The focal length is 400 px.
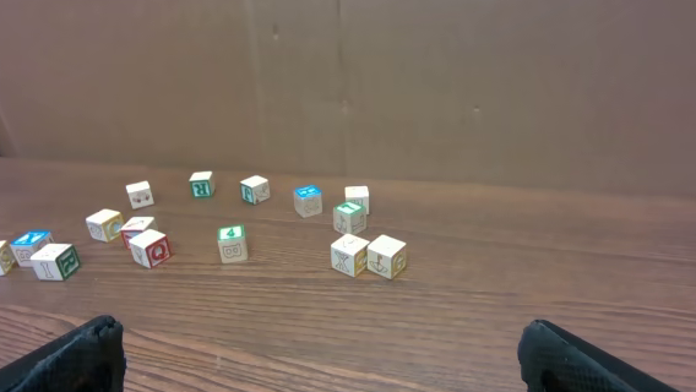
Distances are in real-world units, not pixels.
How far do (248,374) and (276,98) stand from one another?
1.434ft

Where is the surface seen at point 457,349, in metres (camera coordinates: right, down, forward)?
(0.088, 0.123, 0.321)

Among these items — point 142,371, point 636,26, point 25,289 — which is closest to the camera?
point 142,371

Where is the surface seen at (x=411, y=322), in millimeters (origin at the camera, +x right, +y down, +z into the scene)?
(55, 111, 350)

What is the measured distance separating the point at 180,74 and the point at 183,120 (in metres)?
0.082

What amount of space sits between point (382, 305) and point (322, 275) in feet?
0.247

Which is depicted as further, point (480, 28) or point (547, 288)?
point (480, 28)

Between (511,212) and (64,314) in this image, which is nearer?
(64,314)

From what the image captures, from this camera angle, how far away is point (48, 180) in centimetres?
68.9

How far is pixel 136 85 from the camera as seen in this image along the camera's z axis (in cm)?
69.3

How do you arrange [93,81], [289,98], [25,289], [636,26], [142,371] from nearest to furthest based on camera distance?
[142,371] < [25,289] < [636,26] < [289,98] < [93,81]

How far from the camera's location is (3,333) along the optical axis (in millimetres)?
349

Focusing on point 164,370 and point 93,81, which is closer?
point 164,370

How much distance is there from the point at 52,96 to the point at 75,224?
1.296 feet

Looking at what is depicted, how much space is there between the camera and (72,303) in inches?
15.18

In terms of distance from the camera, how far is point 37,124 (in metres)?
0.814

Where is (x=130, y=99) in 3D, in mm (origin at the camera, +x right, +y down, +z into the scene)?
(-400, -177, 709)

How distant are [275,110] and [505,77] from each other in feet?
1.122

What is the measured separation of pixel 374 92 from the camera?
1.910ft

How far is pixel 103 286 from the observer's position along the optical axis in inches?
16.08

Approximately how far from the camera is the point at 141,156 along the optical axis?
75.9cm

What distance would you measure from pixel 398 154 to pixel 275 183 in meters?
0.200

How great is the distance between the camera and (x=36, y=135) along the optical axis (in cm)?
83.0
